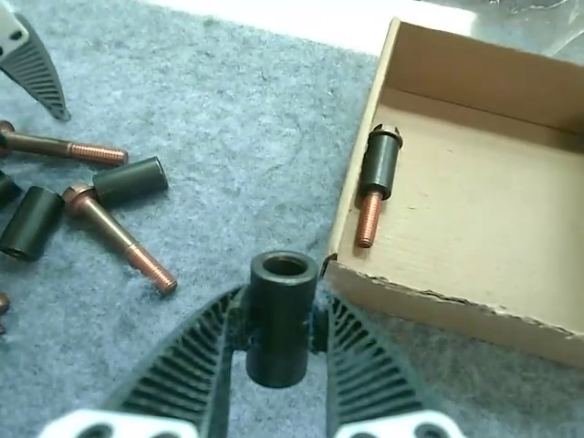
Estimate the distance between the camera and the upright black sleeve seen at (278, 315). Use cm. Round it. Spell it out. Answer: Twelve centimetres
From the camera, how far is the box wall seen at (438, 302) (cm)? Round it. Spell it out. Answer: Seventeen centimetres
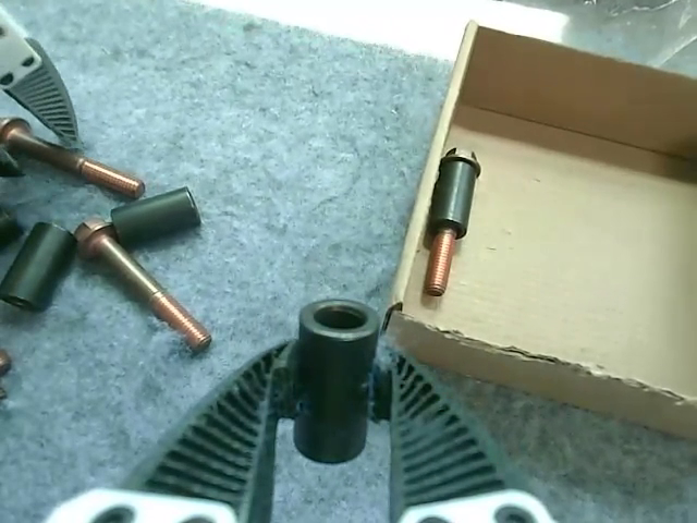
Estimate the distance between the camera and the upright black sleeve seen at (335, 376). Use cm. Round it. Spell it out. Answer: Eleven centimetres
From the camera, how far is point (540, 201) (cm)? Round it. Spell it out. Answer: Twenty-five centimetres
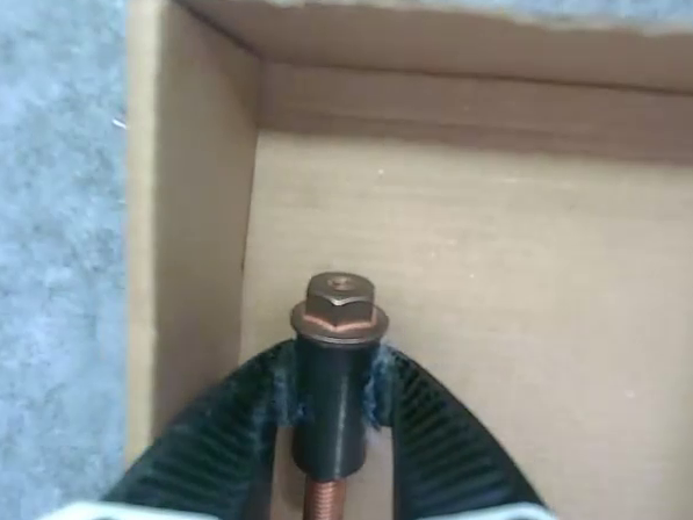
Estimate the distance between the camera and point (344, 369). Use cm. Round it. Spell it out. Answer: Eleven centimetres
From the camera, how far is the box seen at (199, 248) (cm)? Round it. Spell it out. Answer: Ten centimetres
